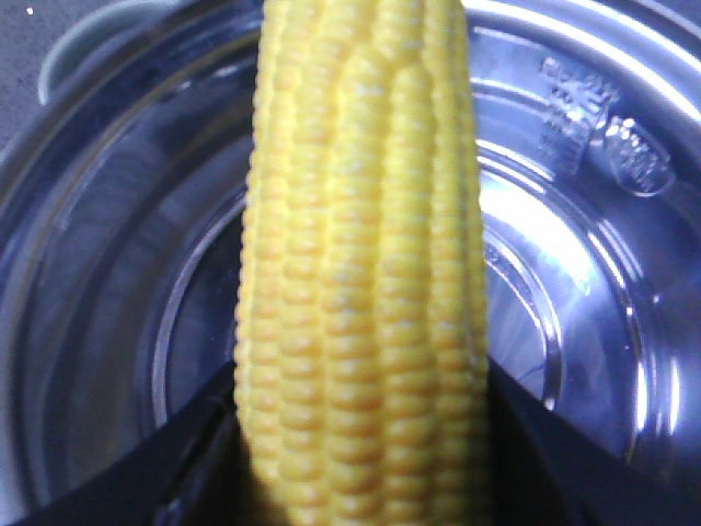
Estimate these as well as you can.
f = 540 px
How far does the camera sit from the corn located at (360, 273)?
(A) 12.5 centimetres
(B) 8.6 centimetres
B
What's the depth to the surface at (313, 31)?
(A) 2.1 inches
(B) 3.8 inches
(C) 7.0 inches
B
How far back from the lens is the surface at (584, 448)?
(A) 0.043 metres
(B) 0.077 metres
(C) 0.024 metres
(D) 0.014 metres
B
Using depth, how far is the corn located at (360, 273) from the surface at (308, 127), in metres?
0.027 metres.
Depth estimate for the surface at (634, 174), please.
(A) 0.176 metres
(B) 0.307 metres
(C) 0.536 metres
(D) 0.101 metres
A
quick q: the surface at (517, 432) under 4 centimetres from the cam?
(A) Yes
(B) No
B
